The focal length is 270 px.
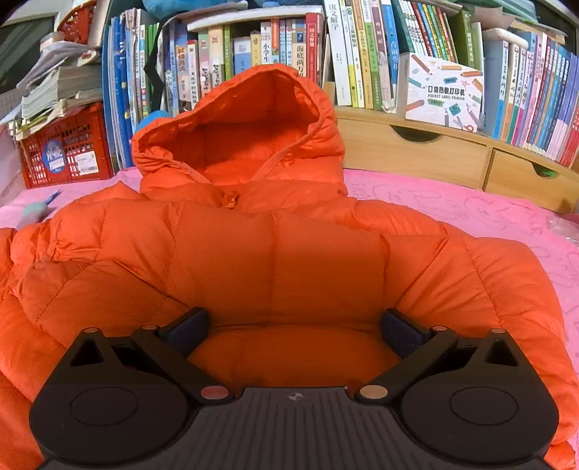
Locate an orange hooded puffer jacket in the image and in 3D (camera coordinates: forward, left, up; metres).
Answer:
(275,260), at (0.146, 0.011, -0.006)

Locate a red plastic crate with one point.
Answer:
[61, 155]

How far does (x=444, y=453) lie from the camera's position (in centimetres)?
3.3

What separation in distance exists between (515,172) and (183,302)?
1.458 ft

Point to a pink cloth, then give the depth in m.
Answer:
(470,206), 0.298 m

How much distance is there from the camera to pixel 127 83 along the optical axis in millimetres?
305

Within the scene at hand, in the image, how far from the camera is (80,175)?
1.261 feet

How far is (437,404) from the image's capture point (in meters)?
0.05

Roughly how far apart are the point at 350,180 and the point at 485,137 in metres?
0.22

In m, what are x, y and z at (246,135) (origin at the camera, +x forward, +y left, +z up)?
(0.304, 0.059, 0.138)

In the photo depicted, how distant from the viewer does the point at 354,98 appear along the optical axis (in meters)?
0.35

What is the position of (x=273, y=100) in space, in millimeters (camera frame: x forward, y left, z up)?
(241, 22, 148)

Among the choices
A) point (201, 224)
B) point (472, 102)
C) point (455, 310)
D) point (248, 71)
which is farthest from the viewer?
point (472, 102)

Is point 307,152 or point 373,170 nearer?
point 307,152

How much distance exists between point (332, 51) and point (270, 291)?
0.37 m

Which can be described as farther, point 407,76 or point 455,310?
point 407,76

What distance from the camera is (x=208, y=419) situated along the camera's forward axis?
0.149ft

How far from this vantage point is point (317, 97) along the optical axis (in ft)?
0.75

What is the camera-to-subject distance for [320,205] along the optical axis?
183mm

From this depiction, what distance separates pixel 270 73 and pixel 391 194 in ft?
0.64
